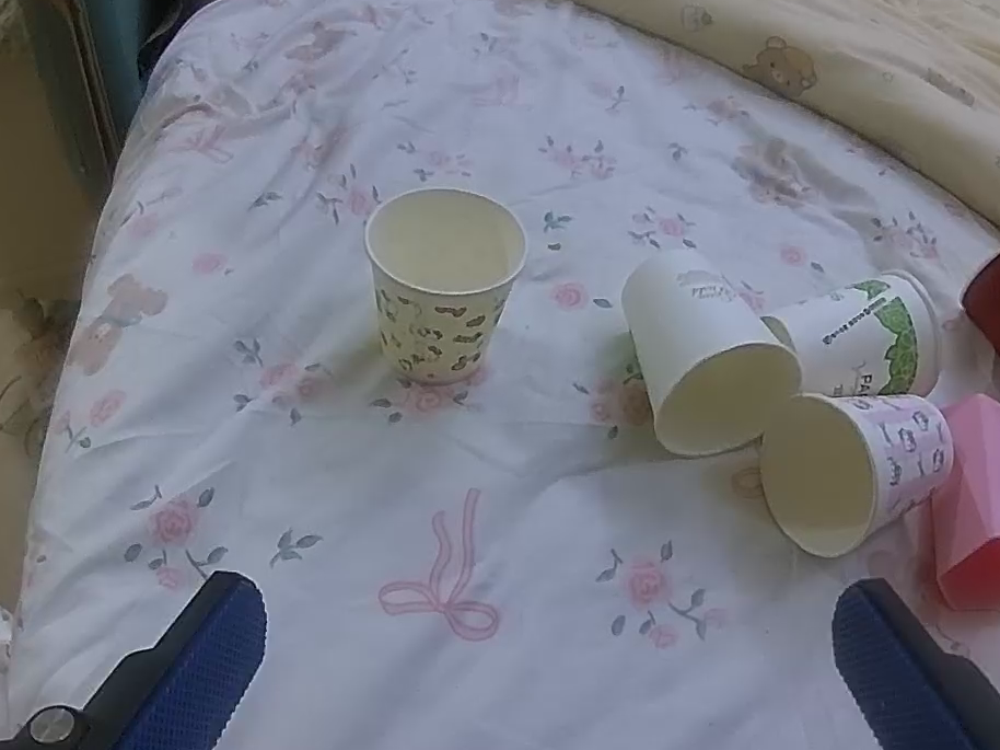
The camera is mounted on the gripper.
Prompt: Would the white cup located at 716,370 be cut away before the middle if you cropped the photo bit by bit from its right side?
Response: Yes

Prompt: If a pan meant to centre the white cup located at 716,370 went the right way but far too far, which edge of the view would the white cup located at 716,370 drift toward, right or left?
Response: Left

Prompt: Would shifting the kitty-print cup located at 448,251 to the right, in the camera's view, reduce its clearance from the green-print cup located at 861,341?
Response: Yes

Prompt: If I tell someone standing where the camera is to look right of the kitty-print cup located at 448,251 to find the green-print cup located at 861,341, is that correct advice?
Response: Yes

